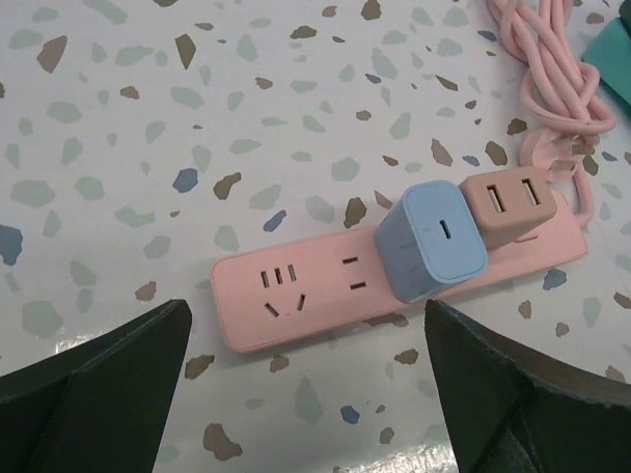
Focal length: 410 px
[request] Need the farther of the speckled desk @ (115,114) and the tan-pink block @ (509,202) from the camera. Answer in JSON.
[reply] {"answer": "speckled desk"}
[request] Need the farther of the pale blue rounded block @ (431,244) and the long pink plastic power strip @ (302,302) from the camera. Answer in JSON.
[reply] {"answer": "long pink plastic power strip"}
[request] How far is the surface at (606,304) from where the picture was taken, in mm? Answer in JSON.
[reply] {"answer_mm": 239}
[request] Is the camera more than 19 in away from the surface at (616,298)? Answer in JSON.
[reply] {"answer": false}
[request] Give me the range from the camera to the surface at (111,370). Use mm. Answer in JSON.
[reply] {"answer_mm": 94}
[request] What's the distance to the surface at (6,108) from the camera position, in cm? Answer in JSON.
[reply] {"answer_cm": 22.2}
